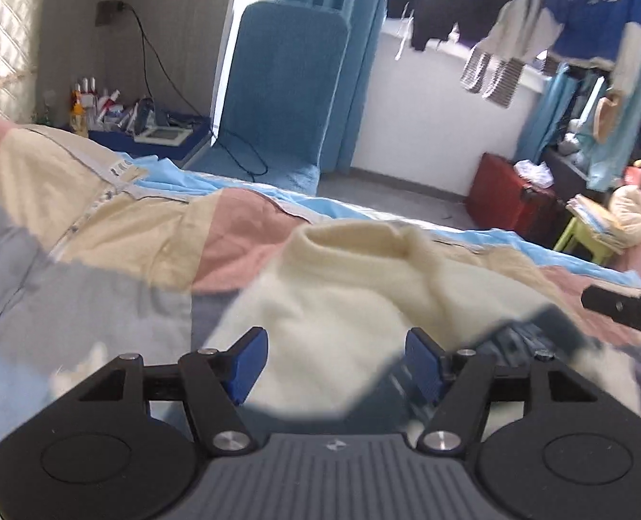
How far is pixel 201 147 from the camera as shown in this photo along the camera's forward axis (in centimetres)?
105.0

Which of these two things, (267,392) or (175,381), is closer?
(175,381)

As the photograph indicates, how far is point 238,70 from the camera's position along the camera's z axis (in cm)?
105.7

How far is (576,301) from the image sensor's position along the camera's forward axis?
1.721 ft

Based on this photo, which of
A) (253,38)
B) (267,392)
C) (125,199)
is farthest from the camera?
(253,38)

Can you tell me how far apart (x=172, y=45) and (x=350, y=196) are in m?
1.262

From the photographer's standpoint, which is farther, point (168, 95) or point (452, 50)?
point (452, 50)

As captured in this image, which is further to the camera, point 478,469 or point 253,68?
point 253,68

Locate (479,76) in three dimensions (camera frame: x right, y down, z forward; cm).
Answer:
(79.1, -92.2, 151.0)

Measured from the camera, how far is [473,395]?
0.241 ft

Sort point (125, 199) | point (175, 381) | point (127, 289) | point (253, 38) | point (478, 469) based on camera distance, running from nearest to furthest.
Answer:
1. point (478, 469)
2. point (175, 381)
3. point (127, 289)
4. point (125, 199)
5. point (253, 38)

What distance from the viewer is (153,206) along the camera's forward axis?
47.9cm

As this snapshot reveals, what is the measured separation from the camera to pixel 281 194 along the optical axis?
2.005ft

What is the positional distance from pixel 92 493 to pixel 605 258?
6.125 feet

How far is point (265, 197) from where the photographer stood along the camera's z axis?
517mm

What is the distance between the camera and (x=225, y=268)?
437 millimetres

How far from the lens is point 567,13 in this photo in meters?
0.944

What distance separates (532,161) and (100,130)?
2.258 m

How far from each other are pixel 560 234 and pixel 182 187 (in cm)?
179.8

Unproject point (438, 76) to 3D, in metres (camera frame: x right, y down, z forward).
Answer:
(0.680, -1.069, 1.819)

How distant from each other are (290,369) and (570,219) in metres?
1.782

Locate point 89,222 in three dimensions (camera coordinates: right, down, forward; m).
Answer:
(-0.327, -0.051, 0.431)

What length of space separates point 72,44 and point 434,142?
198.1cm
